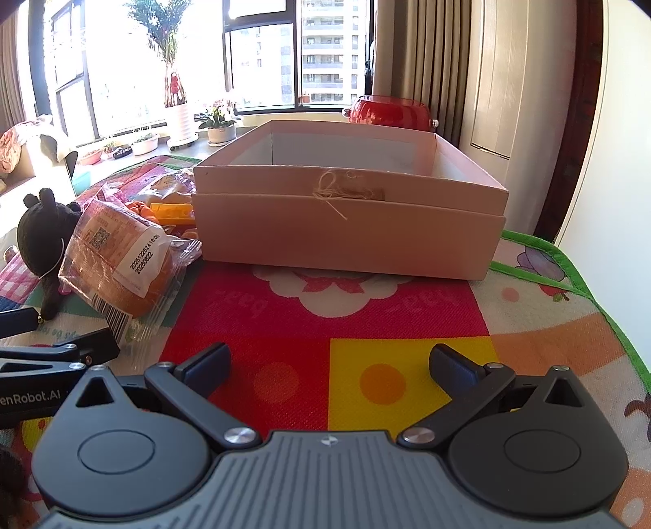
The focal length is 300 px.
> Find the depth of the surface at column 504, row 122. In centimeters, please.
66.1 centimeters
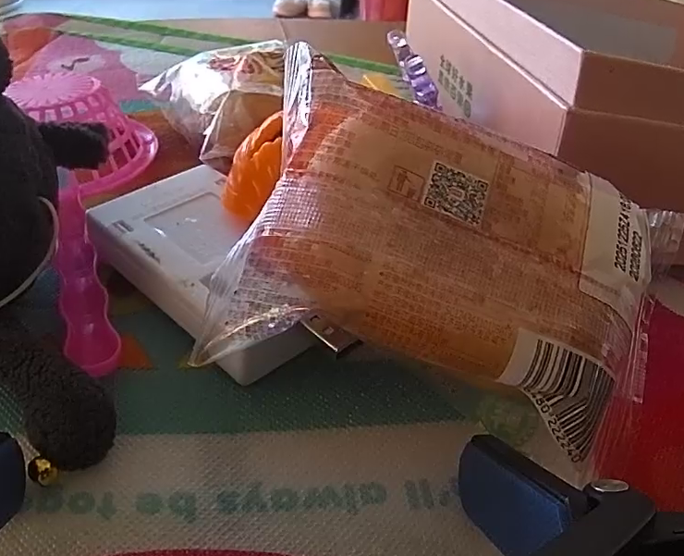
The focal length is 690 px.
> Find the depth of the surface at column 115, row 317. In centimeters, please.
18.7 centimeters
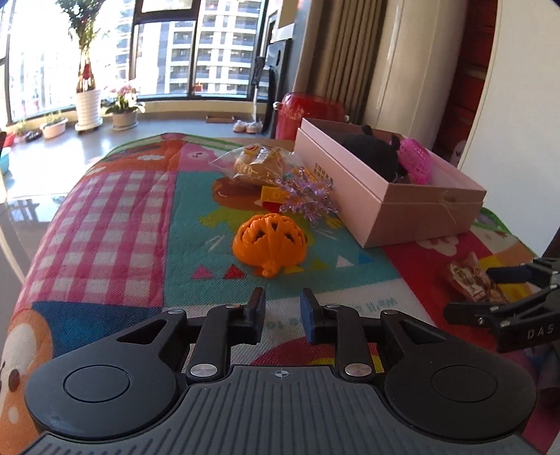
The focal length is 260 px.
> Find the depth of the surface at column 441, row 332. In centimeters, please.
7.4 centimeters
